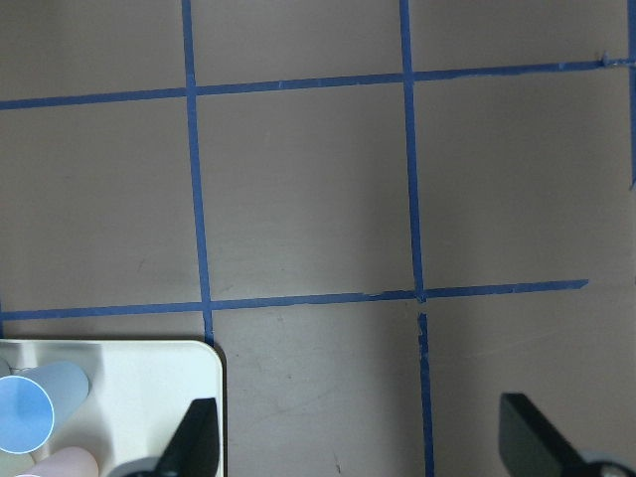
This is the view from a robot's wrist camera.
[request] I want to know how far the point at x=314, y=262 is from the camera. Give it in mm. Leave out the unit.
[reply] 513
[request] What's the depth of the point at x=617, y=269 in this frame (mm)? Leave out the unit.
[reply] 506
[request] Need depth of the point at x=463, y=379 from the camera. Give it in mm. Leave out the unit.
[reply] 514
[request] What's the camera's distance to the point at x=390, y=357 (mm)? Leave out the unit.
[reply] 515
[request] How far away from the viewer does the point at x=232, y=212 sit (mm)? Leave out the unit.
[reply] 513
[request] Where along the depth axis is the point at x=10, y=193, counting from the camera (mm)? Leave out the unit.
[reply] 518
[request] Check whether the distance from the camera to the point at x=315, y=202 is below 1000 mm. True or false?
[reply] True.
